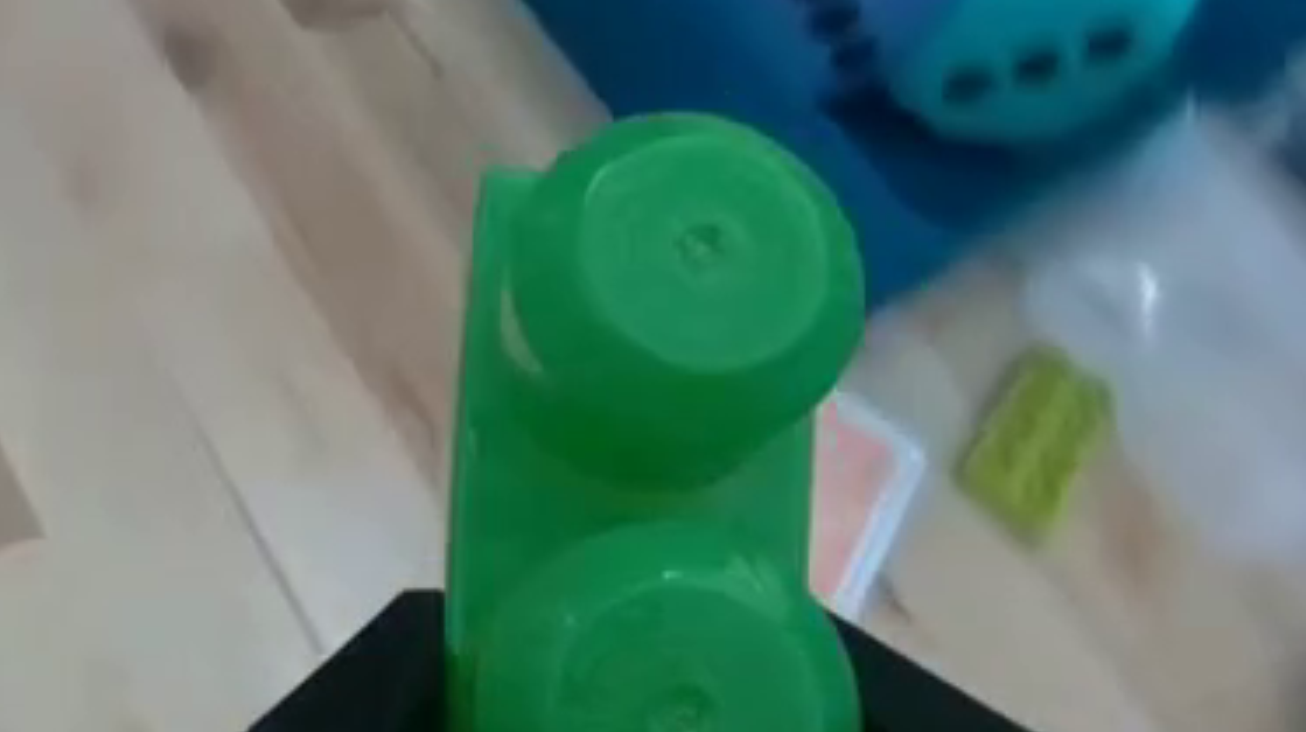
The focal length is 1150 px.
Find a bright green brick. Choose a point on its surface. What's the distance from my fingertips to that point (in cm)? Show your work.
Where the fingertips would meet: at (615, 644), depth ~ 10.9 cm
Bright green brick: at (649, 530), depth ~ 8.0 cm
Forward = object depth - fingertip depth = 8.0 - 10.9 = -2.9 cm
Right of the fingertips ~ 0.0 cm
Down from the fingertips ~ -1.3 cm
Total distance = sqrt(forward**2 + right**2 + down**2) = sqrt((-2.9)**2 + 0.0**2 + (-1.3)**2) = 3.2 cm
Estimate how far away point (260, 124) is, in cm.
32.8
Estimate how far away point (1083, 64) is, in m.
0.370
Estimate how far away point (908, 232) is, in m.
0.291
